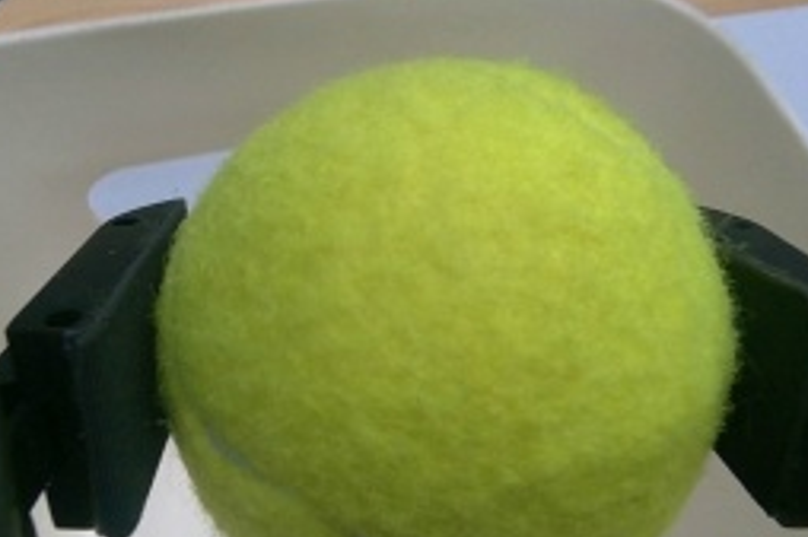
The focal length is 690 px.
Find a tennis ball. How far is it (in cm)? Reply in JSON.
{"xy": [446, 325], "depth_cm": 5.0}
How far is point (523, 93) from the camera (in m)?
0.061
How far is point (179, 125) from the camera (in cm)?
14.8
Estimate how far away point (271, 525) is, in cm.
6.1
